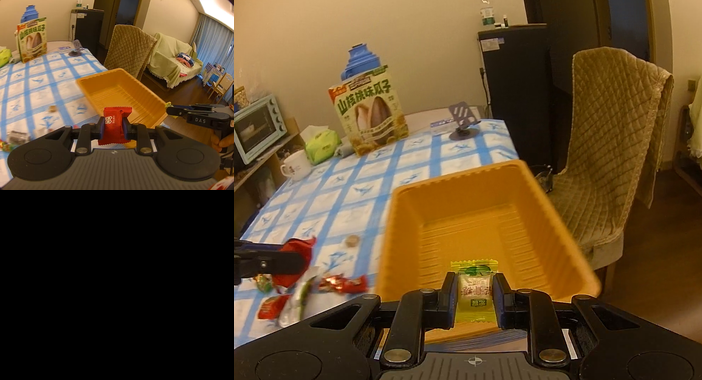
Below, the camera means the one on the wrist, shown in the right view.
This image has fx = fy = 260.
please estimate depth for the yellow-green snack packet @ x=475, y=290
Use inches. Approx. 4.9 in.
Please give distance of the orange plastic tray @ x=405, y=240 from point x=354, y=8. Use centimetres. Approx. 143.5 cm.
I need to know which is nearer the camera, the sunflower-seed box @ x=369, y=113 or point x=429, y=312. Point x=429, y=312.
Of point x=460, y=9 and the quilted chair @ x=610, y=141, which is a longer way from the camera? Point x=460, y=9.
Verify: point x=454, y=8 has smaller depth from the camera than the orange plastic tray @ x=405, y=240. No.
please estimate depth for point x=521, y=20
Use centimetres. Approx. 117.3 cm.
